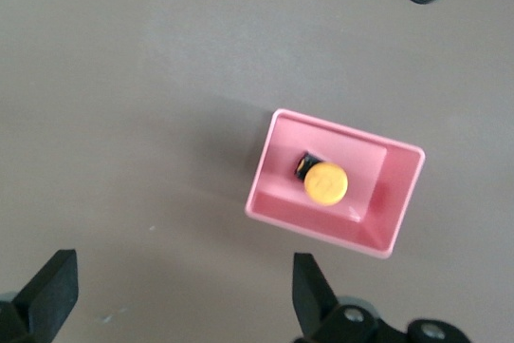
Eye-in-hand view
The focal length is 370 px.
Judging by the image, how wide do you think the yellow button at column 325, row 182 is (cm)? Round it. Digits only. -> 4
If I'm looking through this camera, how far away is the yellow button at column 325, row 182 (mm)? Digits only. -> 331
